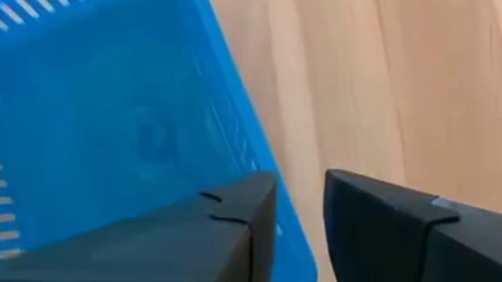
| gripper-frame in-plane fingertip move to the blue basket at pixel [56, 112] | left: 10.9 centimetres, down: 2.5 centimetres |
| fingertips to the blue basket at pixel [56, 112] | 16.3 centimetres |
